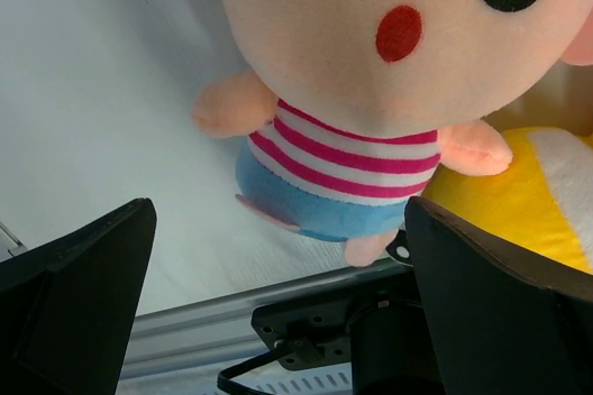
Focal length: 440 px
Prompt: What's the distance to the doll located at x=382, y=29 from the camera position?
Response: 0.112 m

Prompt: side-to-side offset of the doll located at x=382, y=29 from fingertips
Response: 0.026 m to the right

